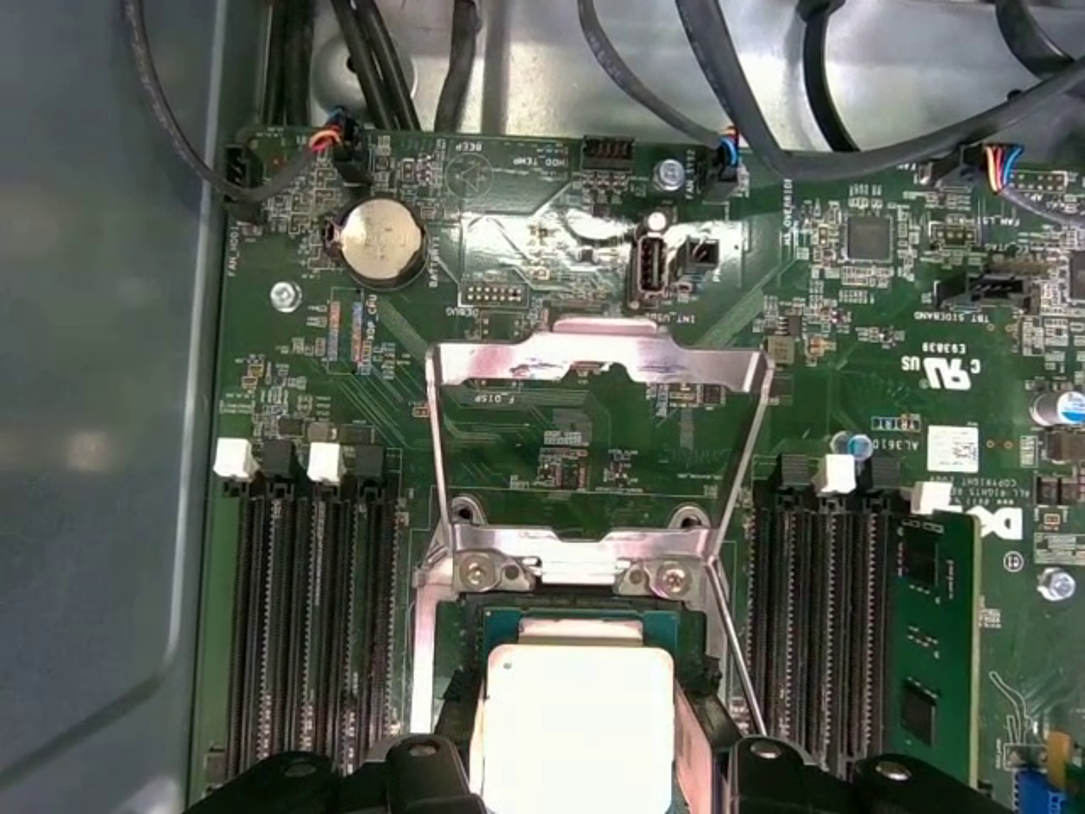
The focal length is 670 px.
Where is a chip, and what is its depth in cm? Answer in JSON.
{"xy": [868, 229], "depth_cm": 17.0}
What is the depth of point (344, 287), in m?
0.17
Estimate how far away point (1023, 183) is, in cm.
17.2
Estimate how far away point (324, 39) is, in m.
0.19
